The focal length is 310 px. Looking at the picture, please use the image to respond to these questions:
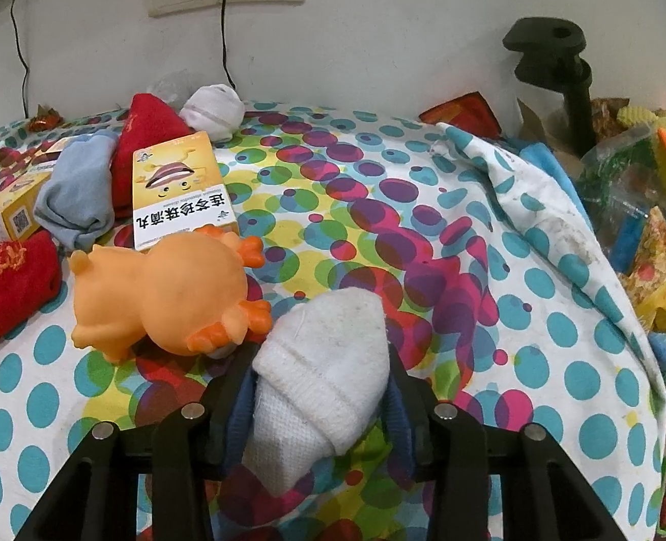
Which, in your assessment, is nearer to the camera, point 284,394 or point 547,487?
point 547,487

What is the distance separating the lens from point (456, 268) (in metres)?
0.15

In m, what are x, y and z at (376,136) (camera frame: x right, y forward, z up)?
(0.040, 0.261, 0.120)

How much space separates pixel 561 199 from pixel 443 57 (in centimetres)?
17.9

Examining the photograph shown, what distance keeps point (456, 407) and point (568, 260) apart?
5.81 inches

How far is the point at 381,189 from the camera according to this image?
0.21 m

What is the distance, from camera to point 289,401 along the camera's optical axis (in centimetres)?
8.7

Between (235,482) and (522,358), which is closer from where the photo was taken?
(235,482)

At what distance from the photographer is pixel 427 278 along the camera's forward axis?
6.30 inches

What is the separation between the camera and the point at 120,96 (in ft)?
0.91

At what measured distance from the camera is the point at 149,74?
26.1 centimetres

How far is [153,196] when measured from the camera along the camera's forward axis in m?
0.14

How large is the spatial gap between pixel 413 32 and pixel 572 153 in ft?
0.67

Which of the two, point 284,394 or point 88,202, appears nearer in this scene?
point 284,394

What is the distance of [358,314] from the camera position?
98 millimetres

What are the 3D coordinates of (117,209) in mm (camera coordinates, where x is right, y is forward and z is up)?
(-139, 166, 40)

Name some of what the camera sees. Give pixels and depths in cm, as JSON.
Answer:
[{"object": "grey-blue sock", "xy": [76, 191], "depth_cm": 12.8}, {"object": "orange toy", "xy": [163, 292], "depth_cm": 9.4}, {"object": "yellow medicine box", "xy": [180, 191], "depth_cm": 14.0}]

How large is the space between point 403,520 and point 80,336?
13.7 cm
